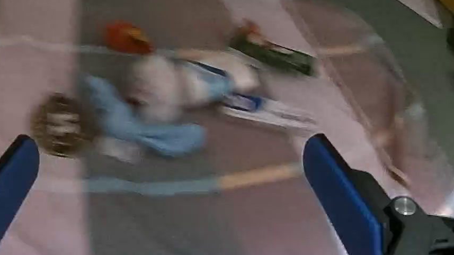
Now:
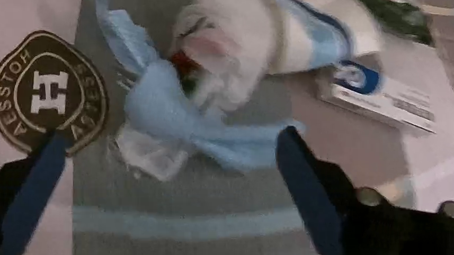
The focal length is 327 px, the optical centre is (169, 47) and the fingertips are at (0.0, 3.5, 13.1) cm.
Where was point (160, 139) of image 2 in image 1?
[124, 141]
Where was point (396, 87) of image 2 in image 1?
[279, 105]
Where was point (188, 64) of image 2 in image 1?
[135, 102]
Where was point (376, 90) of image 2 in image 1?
[260, 109]
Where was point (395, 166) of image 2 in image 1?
[286, 155]
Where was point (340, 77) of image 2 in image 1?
[231, 103]
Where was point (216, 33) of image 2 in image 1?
[147, 84]
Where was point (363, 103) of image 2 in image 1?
[251, 117]
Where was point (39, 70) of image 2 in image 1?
[57, 112]
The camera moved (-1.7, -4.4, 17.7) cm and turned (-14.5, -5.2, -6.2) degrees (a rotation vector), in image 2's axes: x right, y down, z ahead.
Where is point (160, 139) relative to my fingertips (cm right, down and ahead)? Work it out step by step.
Same point in image 1: (124, 141)
Lens distortion: small
With the camera's turn undone = (124, 141) rotated by (14.5, 5.2, 6.2) degrees = (150, 52)
Disparity in y = 52 - 139 = -87 px
Pixels from centre = 52 - 47 = 5 px
Depth = (focal length × move down - pixels from centre × move ahead) / disparity = (327 × (-4.4) - 5 × 17.7) / (-87) = (-1438.8 - 88.5) / (-87) = -1527.3 / (-87) = 17.6 cm
Right of the camera = (x - centre x) × depth / focal length = (160 - 169) × 17.6 / 327 = -0.5 cm
Down from the camera = (y - centre y) × depth / focal length = (139 - 47) × 17.6 / 327 = 5.0 cm
From the fingertips = (right, down, depth) - fingertips = (-0.5, 5.0, 17.6) - (0.0, 3.5, 13.1) = (-0.5, 1.5, 4.5) cm
If I closed now, would that point be between the fingertips? no
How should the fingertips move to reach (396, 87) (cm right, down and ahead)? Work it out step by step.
Same point in image 1: (279, 105)
Lens distortion: too large to triangulate
Depth ≈ 23.0 cm
Right of the camera ≈ 19.5 cm
Down from the camera ≈ 3.4 cm
From the fingertips = (right, down, depth) - fingertips = (19.5, 3.4, 23.0) - (0.0, 3.5, 13.1) = (19.5, -0.1, 9.9) cm
If I closed now, would that point be between the fingertips? no
